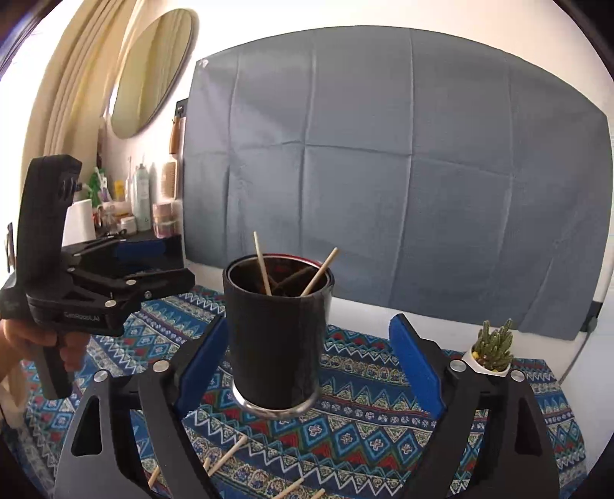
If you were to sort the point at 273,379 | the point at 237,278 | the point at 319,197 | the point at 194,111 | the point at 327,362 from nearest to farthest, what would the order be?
the point at 273,379
the point at 237,278
the point at 327,362
the point at 319,197
the point at 194,111

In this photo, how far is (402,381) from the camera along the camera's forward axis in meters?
0.28

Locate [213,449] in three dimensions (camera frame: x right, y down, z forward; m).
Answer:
(-0.095, 0.198, 0.166)

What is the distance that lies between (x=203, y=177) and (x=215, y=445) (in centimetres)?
57.9

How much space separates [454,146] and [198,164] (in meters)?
0.59

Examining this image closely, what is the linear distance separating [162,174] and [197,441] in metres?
0.67

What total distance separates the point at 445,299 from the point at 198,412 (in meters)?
0.46

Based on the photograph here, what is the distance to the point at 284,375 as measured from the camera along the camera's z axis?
20.6 cm

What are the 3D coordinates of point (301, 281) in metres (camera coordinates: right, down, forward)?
(-0.005, 0.030, 0.264)

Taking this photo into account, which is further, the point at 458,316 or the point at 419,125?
the point at 458,316

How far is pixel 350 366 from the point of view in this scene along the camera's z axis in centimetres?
31.5

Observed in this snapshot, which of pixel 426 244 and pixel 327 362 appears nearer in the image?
pixel 327 362

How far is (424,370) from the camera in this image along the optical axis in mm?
76

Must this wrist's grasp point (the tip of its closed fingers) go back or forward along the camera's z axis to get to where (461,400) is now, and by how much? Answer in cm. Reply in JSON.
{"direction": "back", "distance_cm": 7.7}

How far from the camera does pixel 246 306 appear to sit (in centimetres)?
18.4

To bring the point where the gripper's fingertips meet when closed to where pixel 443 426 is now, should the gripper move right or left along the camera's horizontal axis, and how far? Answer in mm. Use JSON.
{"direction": "right", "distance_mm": 37}

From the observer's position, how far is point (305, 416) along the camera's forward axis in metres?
0.23

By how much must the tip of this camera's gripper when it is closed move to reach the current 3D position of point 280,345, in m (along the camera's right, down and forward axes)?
(-0.023, 0.040, 0.062)

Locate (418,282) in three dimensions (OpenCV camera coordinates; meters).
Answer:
(0.217, 0.052, 0.422)

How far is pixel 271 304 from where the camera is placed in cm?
17.8

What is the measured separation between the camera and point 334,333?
1.283 ft

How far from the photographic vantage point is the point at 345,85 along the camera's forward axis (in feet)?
1.21

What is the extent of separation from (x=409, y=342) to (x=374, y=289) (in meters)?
0.38

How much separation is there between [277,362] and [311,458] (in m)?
0.12

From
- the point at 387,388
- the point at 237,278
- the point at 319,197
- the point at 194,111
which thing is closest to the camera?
the point at 237,278

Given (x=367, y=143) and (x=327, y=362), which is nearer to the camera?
(x=327, y=362)

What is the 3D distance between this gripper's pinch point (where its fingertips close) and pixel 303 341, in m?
0.08
